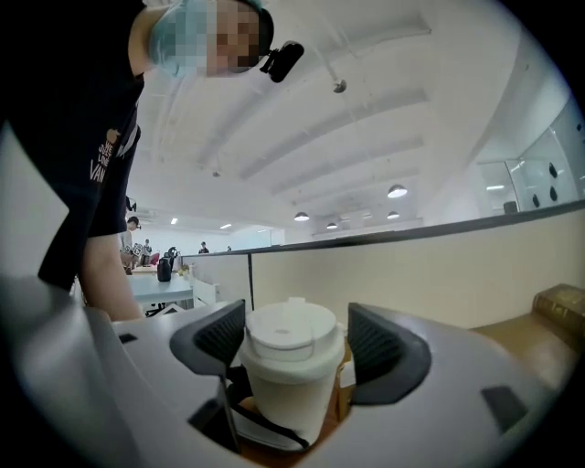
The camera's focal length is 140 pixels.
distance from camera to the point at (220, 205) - 431.0 cm
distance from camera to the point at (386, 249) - 33.0 cm
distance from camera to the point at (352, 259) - 38.3 cm
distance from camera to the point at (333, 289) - 40.7 cm
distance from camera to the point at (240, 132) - 251.7 cm
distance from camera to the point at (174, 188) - 322.3 cm
